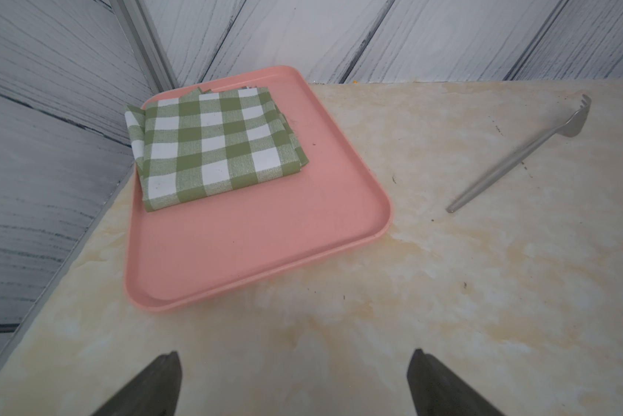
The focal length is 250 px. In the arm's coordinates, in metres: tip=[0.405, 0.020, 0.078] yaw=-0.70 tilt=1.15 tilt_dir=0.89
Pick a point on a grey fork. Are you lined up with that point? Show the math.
Grey fork: at (570, 128)
Spot straight below the gripper: (291, 385)
Error right in the picture ≈ 0.288 m
Error up in the picture ≈ 0.201 m
Picture right, in the arm's axes = (cos(yaw), sin(yaw)) = (cos(-0.70), sin(-0.70)) = (0.765, -0.644)
Picture up, in the arm's axes = (-sin(yaw), cos(yaw)) = (0.644, 0.765)
Move = error right × picture right + error up × picture up = 0.288 × (0.765, -0.644) + 0.201 × (0.644, 0.765) = (0.350, -0.032) m
Target = tip + move = (0.405, 0.020) + (0.350, -0.032) = (0.755, -0.012) m
Length of the move = √(0.350² + (-0.032)²) = 0.351 m
Lined up (within 0.02 m)? 0.351 ≥ 0.02, so no
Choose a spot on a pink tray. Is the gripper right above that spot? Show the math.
Pink tray: at (208, 245)
Spot straight below the gripper: (291, 385)
Error right in the picture ≈ -0.065 m
Error up in the picture ≈ 0.091 m
Picture right, in the arm's axes = (cos(yaw), sin(yaw)) = (cos(-0.70), sin(-0.70)) = (0.765, -0.644)
Picture up, in the arm's axes = (-sin(yaw), cos(yaw)) = (0.644, 0.765)
Move = error right × picture right + error up × picture up = -0.065 × (0.765, -0.644) + 0.091 × (0.644, 0.765) = (0.009, 0.111) m
Target = tip + move = (0.405, 0.020) + (0.009, 0.111) = (0.414, 0.131) m
Length of the move = √(0.009² + 0.111²) = 0.111 m
Lined up (within 0.02 m)? 0.111 ≥ 0.02, so no
